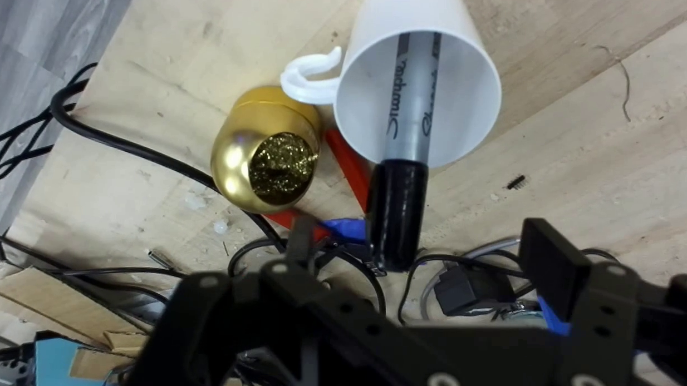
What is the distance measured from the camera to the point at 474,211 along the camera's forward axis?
1.116 ft

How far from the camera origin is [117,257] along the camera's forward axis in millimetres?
438

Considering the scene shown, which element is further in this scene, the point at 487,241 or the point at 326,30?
the point at 487,241

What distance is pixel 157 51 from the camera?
263 mm

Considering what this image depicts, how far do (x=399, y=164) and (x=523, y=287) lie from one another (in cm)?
28.2

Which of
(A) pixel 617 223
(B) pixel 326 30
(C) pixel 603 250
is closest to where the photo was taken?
(B) pixel 326 30

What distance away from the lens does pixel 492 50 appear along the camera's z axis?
0.800 ft

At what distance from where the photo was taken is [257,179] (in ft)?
0.805

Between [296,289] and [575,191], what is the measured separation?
285 millimetres

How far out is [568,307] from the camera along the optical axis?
130 mm

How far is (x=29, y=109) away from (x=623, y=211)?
5.978ft

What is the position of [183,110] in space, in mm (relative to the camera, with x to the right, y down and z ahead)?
(-115, -59, 294)

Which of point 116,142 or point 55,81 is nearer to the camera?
point 116,142

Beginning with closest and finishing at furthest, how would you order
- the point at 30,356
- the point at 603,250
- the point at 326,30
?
the point at 326,30
the point at 603,250
the point at 30,356

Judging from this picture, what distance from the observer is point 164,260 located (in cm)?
43.2

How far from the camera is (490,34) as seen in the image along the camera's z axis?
237 millimetres

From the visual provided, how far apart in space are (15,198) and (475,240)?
6.897ft

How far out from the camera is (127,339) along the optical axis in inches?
19.30

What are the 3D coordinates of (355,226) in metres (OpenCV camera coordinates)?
(0.011, 0.029, 0.363)

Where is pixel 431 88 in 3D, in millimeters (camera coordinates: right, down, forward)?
(38, -45, 177)

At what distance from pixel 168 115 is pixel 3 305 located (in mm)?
346

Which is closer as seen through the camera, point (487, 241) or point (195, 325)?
point (195, 325)

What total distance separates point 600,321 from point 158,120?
0.298 meters
